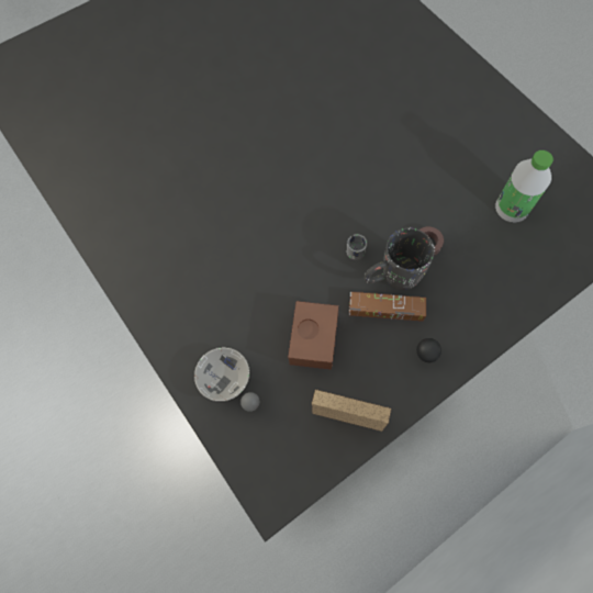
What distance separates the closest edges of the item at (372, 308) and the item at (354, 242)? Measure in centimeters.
7.2 centimeters
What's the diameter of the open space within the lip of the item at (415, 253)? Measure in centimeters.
7.3 centimeters
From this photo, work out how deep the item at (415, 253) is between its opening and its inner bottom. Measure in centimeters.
9.0 centimeters
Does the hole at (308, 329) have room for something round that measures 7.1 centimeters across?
No
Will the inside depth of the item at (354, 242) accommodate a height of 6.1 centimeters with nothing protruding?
No
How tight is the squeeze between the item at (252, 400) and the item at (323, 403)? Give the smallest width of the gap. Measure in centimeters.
8.5 centimeters
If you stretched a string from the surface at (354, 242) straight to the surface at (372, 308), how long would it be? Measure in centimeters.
13.5 centimeters
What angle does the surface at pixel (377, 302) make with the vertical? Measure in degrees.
90°
